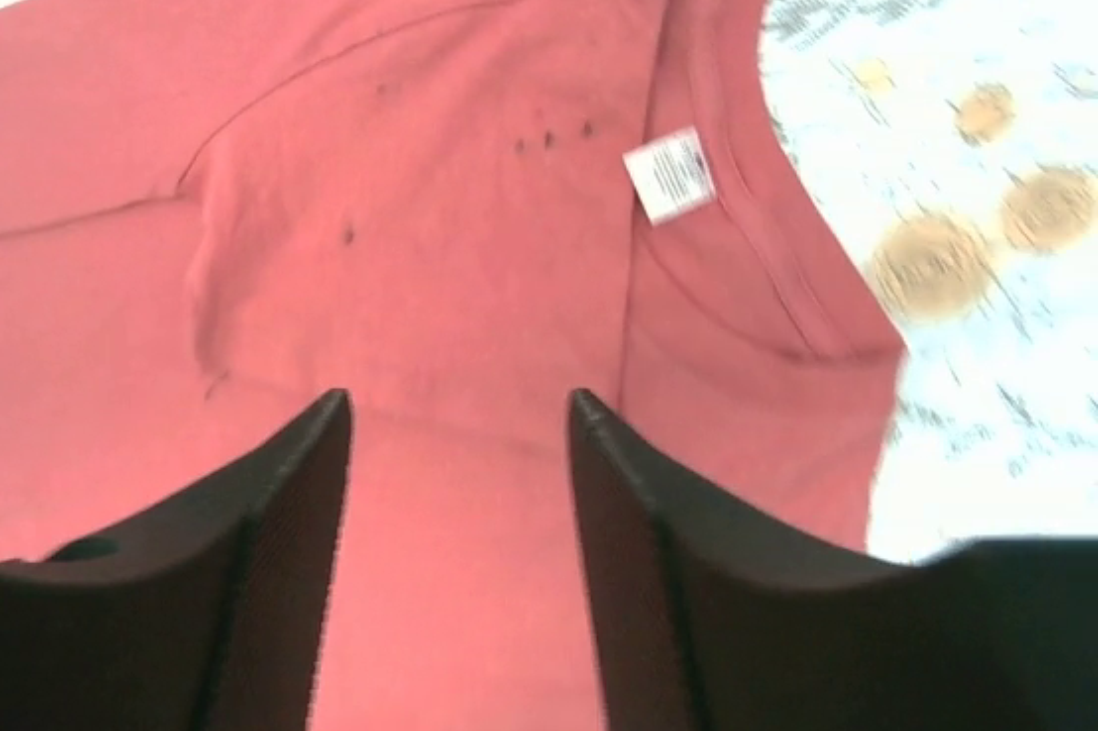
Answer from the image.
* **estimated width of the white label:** 1.1 inches
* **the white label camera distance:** 11.5 inches
